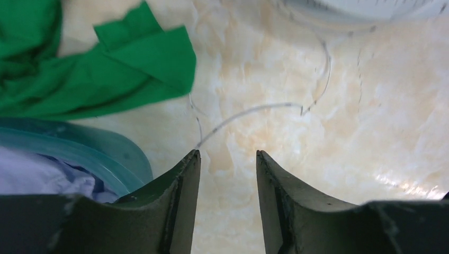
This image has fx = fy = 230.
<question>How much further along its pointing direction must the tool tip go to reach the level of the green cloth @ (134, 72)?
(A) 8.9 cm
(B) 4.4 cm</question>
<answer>(A)</answer>
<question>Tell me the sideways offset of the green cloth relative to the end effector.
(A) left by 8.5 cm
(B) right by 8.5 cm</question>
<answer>(A)</answer>
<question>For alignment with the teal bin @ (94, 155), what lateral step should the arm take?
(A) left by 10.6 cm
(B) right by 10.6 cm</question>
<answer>(A)</answer>
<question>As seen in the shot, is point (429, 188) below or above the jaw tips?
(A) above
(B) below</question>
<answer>(B)</answer>
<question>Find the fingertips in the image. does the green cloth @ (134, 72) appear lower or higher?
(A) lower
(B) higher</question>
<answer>(B)</answer>
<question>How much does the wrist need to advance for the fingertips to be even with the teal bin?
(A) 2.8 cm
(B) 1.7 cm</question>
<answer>(B)</answer>
